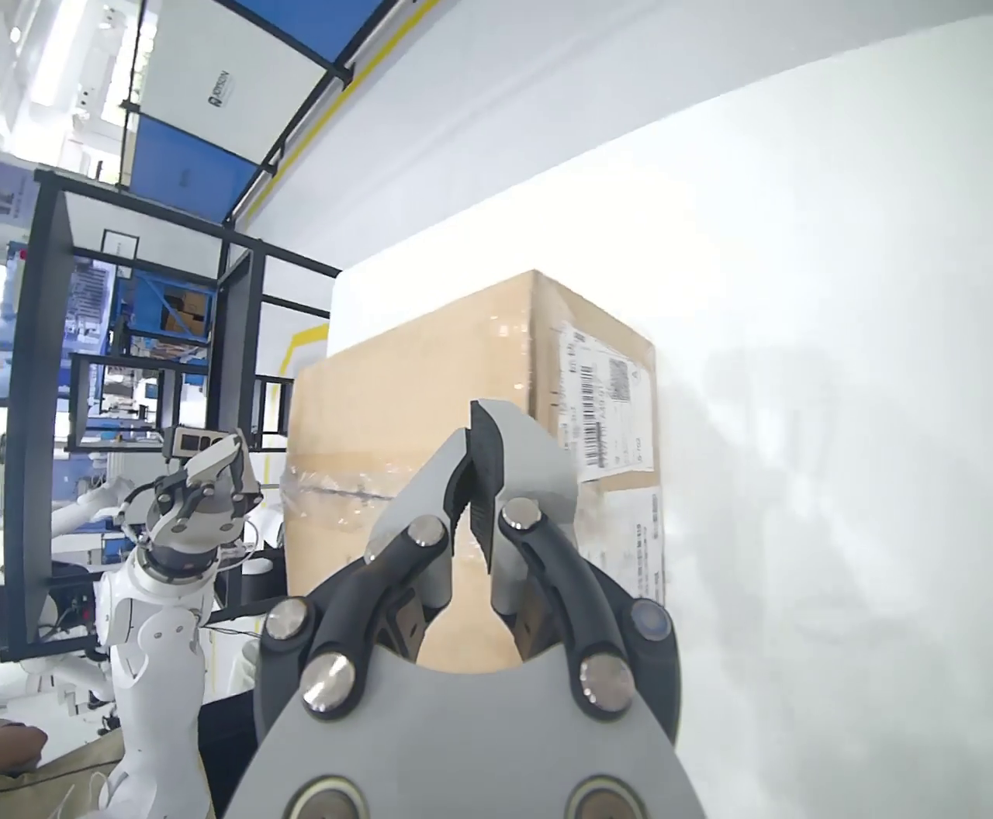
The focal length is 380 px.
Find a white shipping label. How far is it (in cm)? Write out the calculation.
Position in the image: (605, 393)
Edge pixels: (604, 344), (607, 476)
Size in pixels = sqrt((607 - 604)^2 + (476 - 344)^2) = 132 px
True size ≈ 8.0 cm
Distance from the camera = focal length * true size / size in pixels = 380 * 8.0 / 132 = 23.0 cm
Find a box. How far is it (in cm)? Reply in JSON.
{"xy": [374, 410], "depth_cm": 27.4}
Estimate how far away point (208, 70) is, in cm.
207.0
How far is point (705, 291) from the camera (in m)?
0.274
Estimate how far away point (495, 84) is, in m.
1.307
